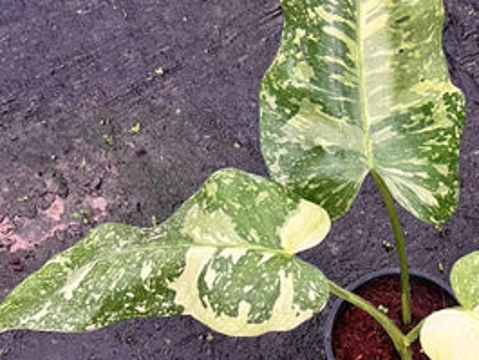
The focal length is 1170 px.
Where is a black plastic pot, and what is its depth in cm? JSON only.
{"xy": [340, 312], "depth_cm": 107.8}
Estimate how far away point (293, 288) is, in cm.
81.6
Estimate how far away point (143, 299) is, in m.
0.791
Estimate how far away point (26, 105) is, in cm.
130.9
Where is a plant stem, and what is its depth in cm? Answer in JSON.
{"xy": [400, 248], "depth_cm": 95.1}
